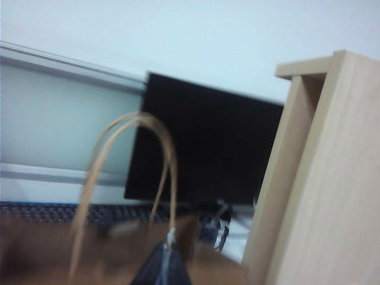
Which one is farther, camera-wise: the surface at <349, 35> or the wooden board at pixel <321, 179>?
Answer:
The surface at <349, 35>.
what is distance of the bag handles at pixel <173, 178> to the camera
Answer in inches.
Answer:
27.6 in.
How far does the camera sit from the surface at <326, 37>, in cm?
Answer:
90.4 cm.
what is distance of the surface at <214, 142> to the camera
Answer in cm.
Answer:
71.5 cm.
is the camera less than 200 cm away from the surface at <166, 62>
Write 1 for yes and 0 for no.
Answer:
1
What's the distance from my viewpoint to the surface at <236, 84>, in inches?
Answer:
32.5 in.
